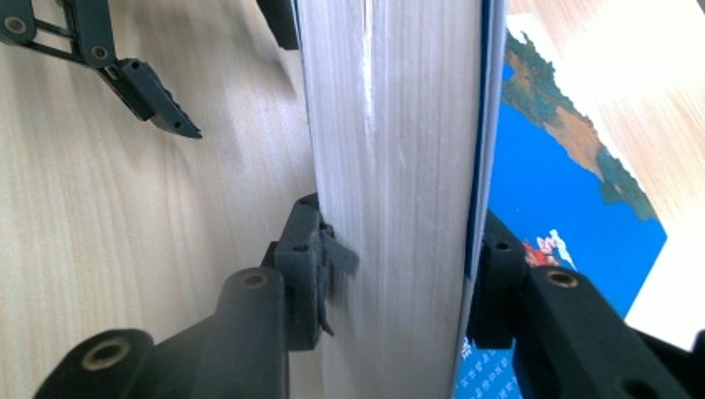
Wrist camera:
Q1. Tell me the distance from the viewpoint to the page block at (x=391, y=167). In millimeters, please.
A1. 73 mm

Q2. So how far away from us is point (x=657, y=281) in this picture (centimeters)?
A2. 24.4 cm

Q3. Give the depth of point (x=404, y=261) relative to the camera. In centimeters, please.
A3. 7.6 cm

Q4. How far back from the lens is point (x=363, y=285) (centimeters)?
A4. 8.3 cm

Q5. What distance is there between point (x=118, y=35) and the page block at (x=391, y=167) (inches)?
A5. 8.2 in

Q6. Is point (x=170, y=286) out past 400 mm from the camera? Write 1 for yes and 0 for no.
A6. 0

